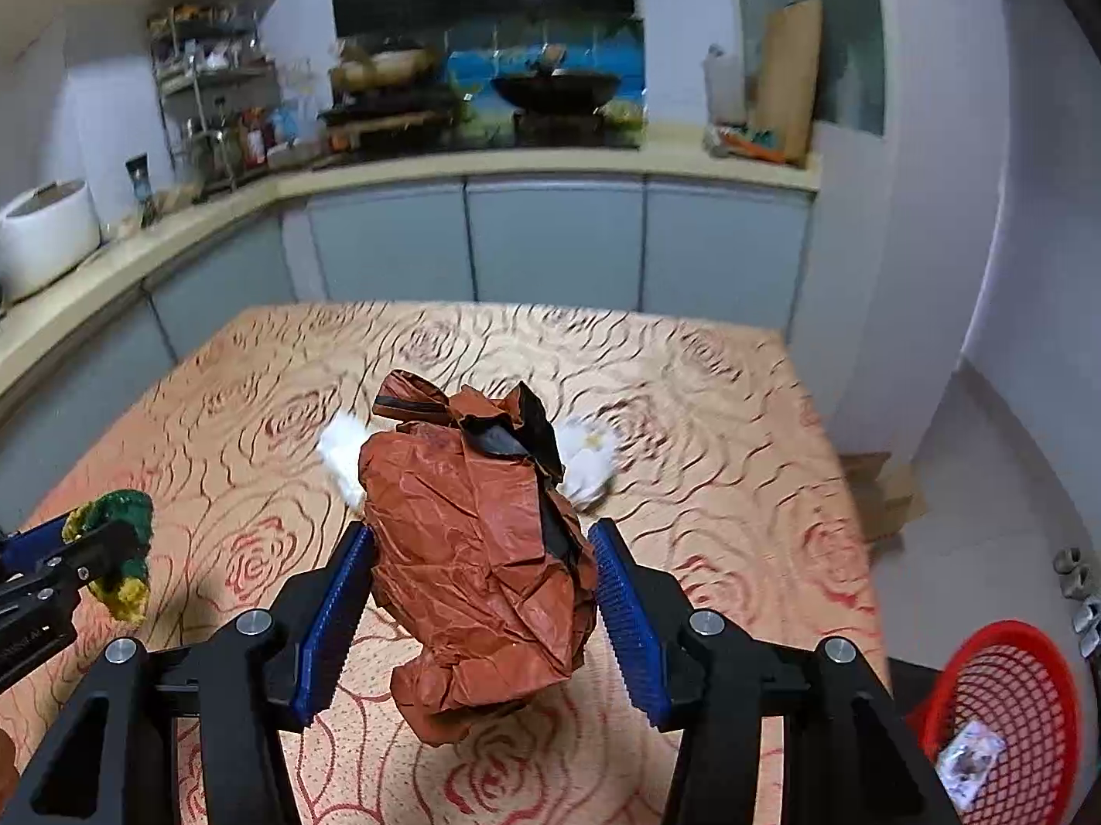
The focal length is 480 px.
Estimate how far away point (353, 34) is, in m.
1.016
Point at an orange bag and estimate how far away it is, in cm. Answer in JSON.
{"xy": [487, 568], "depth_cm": 9.9}
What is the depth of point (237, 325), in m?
0.549
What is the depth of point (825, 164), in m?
0.665
